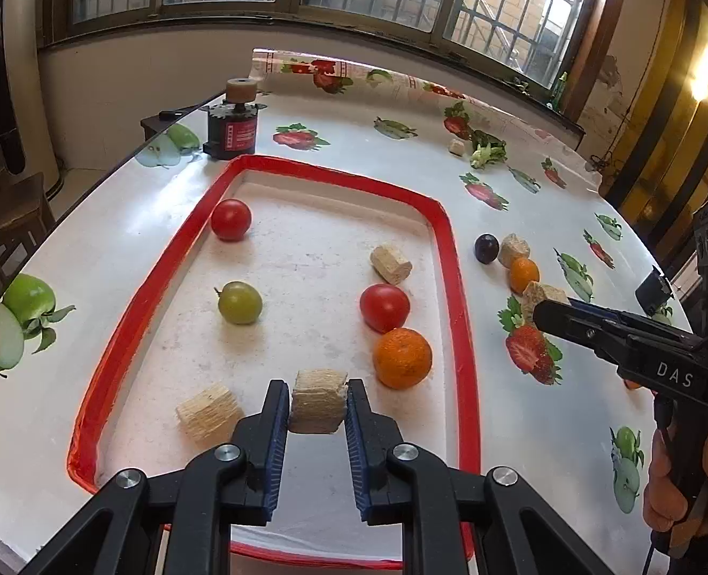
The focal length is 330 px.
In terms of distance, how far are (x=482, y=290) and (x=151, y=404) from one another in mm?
279

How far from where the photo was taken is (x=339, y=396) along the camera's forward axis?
0.113m

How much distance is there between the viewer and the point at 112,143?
4.318 feet

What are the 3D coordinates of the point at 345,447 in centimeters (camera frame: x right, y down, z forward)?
(-0.3, 8.9, 16.9)

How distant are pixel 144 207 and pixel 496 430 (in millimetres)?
341

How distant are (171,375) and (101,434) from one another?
5.7cm

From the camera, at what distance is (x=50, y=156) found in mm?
1131

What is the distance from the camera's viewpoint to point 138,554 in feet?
0.131

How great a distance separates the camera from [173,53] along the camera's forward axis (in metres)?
1.021

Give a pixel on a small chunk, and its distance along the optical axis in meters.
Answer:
(318, 401), 0.111 meters

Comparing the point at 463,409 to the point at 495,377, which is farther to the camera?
the point at 495,377

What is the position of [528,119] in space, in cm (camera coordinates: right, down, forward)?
(80.3, -75.3, 119.1)

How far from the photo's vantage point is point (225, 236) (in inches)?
9.38

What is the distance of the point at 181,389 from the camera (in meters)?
0.163

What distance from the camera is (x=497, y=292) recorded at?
11.70 inches

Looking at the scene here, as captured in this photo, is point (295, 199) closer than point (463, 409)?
No

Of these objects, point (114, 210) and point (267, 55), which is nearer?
point (114, 210)

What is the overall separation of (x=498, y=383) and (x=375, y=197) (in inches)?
8.05
